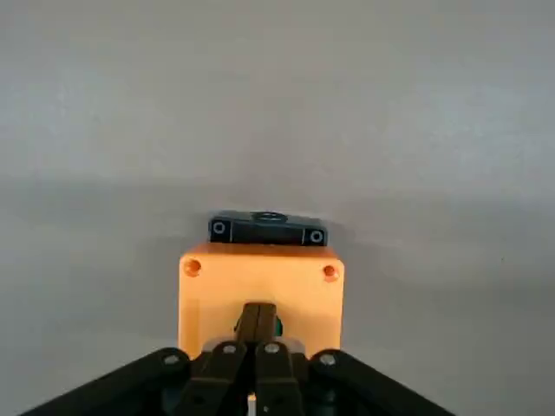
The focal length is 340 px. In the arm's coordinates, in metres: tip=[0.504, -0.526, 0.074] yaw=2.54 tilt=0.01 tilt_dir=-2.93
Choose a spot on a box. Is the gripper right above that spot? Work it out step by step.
Box: at (260, 277)
Spot straight below the gripper: (268, 274)
Error right in the picture ≈ 0.000 m
Error up in the picture ≈ 0.018 m
Picture right, in the arm's axes = (cos(yaw), sin(yaw)) = (cos(2.54), sin(2.54)) = (-0.824, 0.566)
Picture up, in the arm's axes = (-sin(yaw), cos(yaw)) = (-0.566, -0.824)
Move = error right * picture right + error up * picture up = 0.000 * (-0.824, 0.566) + 0.018 * (-0.566, -0.824) = (-0.010, -0.015) m
Target = tip + move = (0.504, -0.526) + (-0.010, -0.015) = (0.494, -0.541) m
Distance to move = sqrt((-0.010)^2 + (-0.015)^2) = 0.018 m
Lined up (within 0.02 m)? 0.018 < 0.02, so yes
